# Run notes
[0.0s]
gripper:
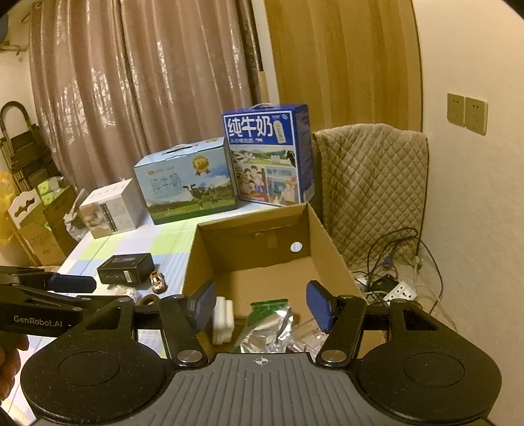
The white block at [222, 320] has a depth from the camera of 34.6 centimeters.
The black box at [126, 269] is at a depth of 47.9 centimeters.
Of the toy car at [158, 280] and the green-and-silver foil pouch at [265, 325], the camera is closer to the green-and-silver foil pouch.
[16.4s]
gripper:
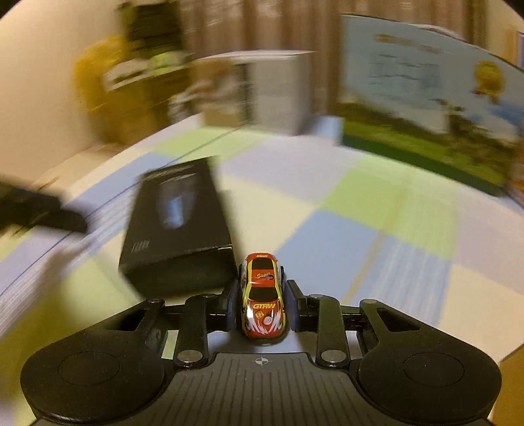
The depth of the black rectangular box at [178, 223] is 16.4 centimeters.
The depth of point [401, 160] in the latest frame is 30.4 centimeters.
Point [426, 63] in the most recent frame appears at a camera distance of 20.0 centimeters.
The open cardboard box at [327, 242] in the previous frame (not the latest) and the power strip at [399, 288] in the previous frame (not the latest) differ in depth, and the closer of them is the open cardboard box.
